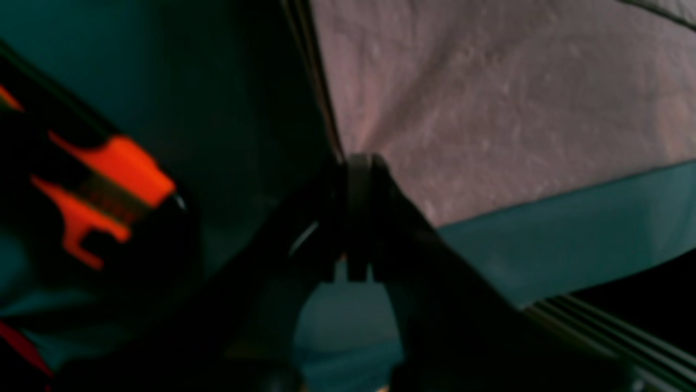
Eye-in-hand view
[INFO] estimated depth of the spot at (256, 222) (mm): 128
[INFO] dist the spot at (127, 118) to the spot at (256, 222) (mm): 61
[INFO] 3D distance between the spot at (434, 179) and the spot at (309, 130) (mm): 64
[INFO] range to the spot at (488, 258) (mm): 169
[INFO] the spot at (434, 179) depth estimate (mm): 146
[INFO] estimated depth of the spot at (127, 118) (mm): 109
[INFO] the spot at (461, 240) camera distance (mm): 160
[INFO] the spot at (37, 189) camera distance (mm): 93
